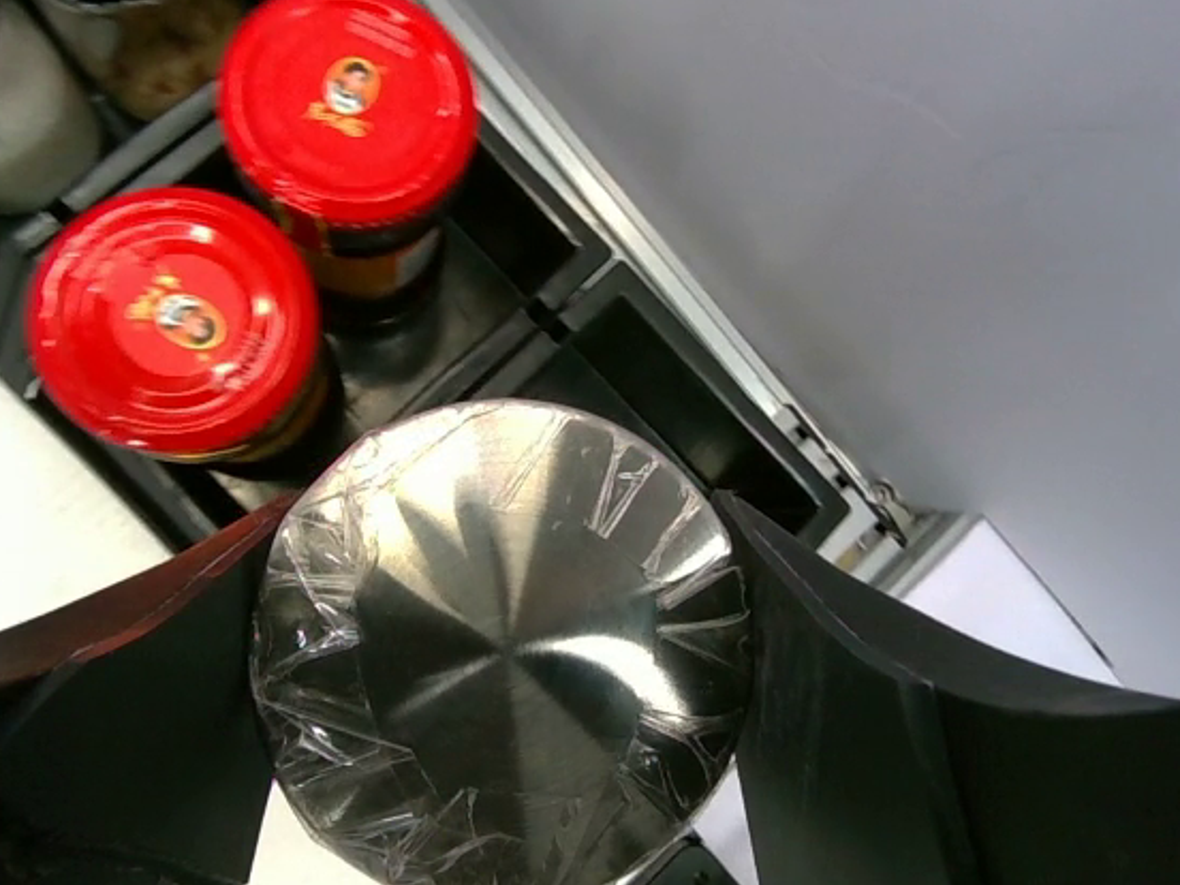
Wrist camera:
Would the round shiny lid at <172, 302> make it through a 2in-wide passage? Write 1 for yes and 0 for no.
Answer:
0
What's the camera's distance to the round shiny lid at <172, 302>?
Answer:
7.8in
